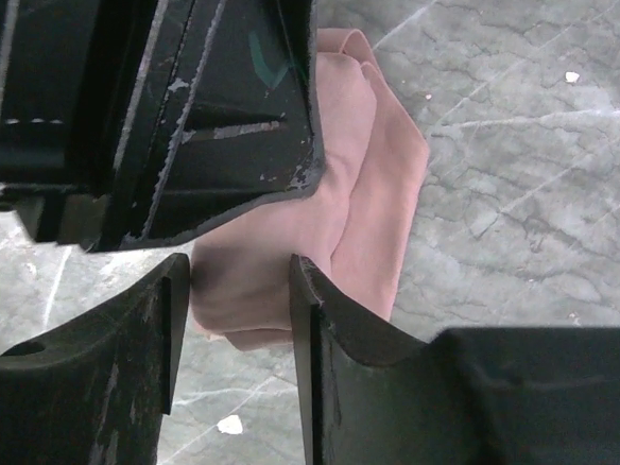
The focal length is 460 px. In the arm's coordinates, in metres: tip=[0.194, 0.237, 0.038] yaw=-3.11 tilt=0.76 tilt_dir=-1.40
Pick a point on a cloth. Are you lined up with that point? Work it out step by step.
Cloth: at (344, 226)
Spot straight below the gripper: (240, 265)
Offset right in the picture ≈ 0.033 m
Offset up in the picture ≈ 0.011 m
Picture right, in the arm's axes = (cos(yaw), sin(yaw)) = (cos(-3.11), sin(-3.11)) = (-1.000, -0.032)
Picture up, in the arm's axes = (-sin(yaw), cos(yaw)) = (0.032, -1.000)
Move = offset right × picture right + offset up × picture up = 0.033 × (-1.000, -0.032) + 0.011 × (0.032, -1.000) = (-0.033, -0.012) m
Goal = tip + move = (0.194, 0.237) + (-0.033, -0.012) = (0.161, 0.225) m
Distance to move = √((-0.033)² + (-0.012)²) = 0.035 m
Lined up (within 0.02 m)? 0.035 ≥ 0.02, so no
